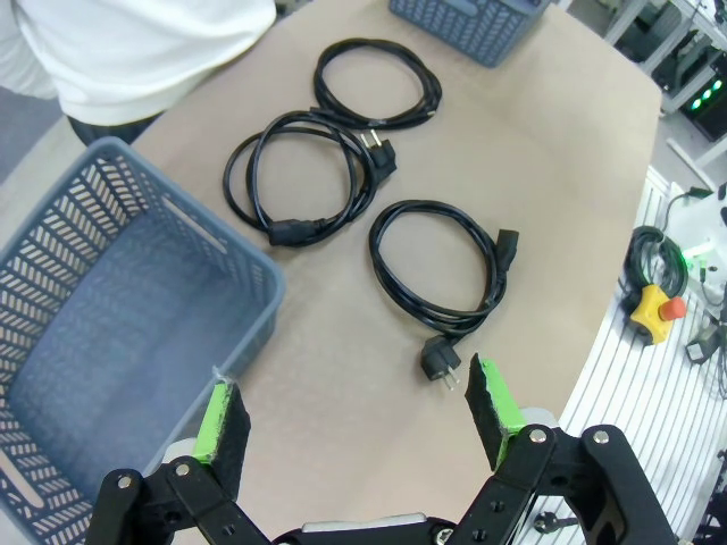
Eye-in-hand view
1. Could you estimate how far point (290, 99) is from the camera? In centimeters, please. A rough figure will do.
48 cm.
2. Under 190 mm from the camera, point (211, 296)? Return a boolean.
False
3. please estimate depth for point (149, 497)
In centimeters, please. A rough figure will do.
8 cm.
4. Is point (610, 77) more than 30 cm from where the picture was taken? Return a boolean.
True
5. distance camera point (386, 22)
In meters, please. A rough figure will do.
0.55 m.
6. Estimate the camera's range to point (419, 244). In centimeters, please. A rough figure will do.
45 cm.
